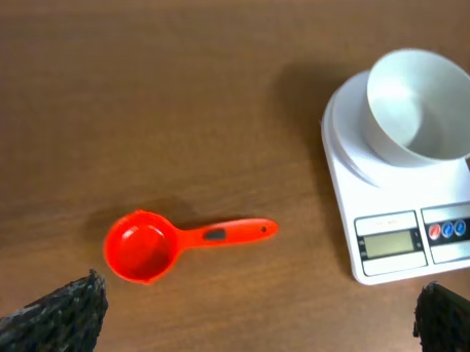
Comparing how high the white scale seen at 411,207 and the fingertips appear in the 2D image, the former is higher.
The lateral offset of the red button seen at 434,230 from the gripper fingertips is 16.7 centimetres to the right.
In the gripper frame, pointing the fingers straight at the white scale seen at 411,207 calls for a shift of 14.5 centimetres to the right and 9.8 centimetres down.
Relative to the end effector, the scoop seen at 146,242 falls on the left.
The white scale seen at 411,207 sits 27.9 centimetres from the gripper's fingertips.
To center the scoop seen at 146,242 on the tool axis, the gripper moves 10.8 centimetres to the left and 10.9 centimetres down.
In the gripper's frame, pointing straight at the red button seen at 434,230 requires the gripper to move down.
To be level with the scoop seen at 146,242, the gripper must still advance 17.3 centimetres.
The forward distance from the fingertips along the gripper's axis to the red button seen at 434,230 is 20.5 centimetres.
